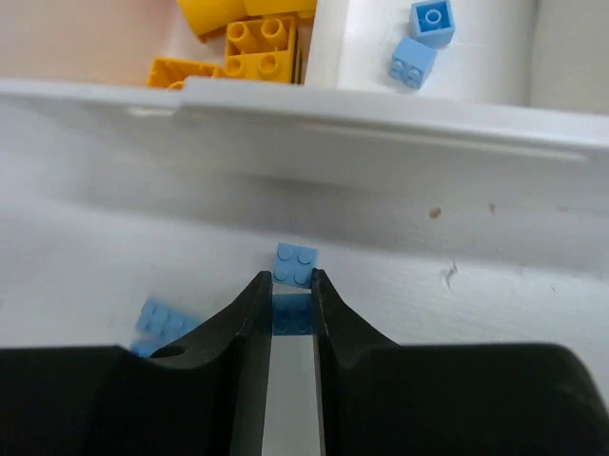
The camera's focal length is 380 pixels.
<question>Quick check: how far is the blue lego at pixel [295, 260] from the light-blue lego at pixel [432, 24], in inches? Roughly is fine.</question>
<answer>~5 inches</answer>
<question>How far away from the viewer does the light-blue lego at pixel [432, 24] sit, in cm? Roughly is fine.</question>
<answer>~16 centimeters</answer>
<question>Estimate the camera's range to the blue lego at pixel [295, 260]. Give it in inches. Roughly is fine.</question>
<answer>~6 inches</answer>
